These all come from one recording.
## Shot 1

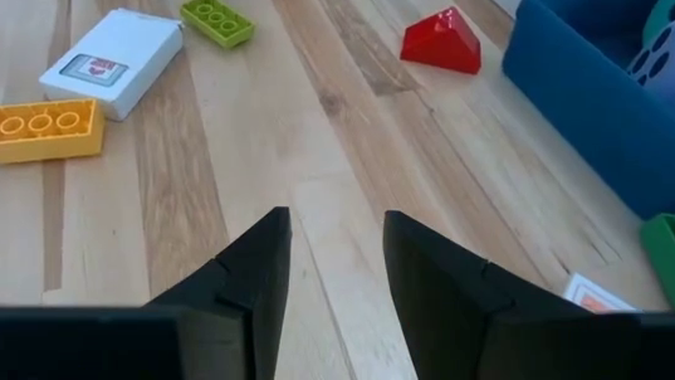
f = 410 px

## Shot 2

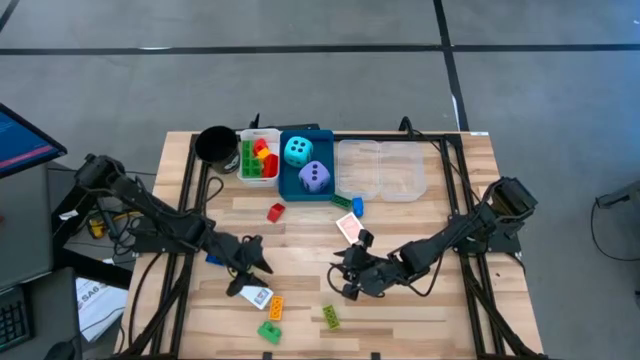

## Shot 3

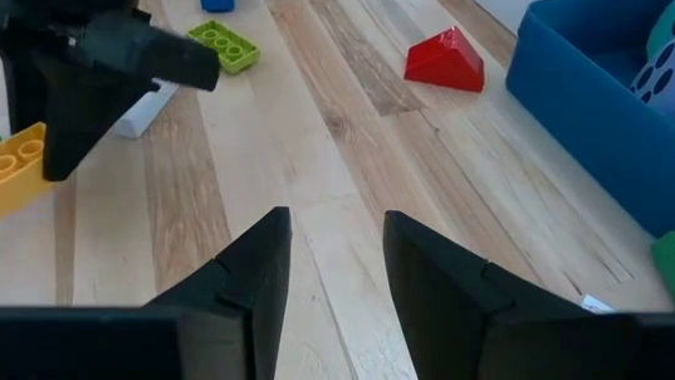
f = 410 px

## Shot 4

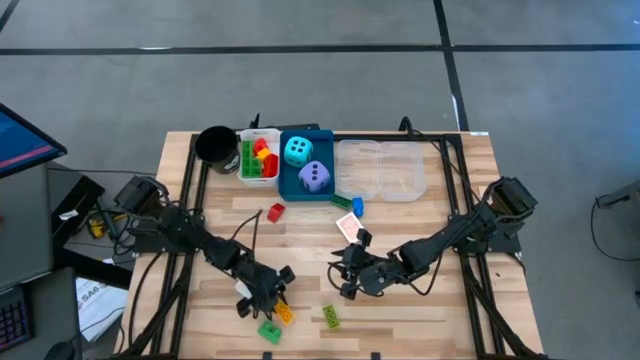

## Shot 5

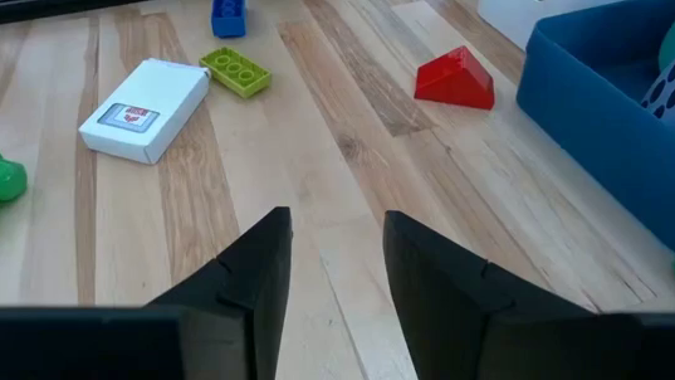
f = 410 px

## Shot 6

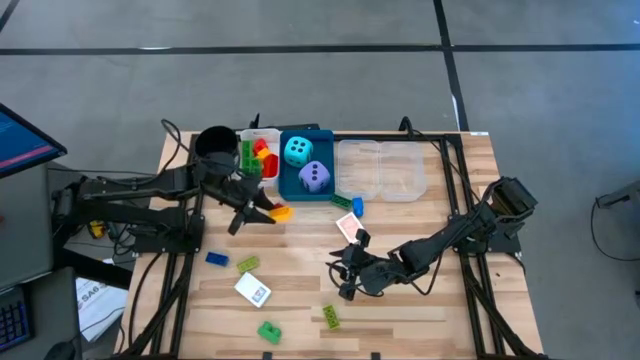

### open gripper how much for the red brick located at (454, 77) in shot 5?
The red brick located at (454, 77) in shot 5 is approximately 0.061 m in width.

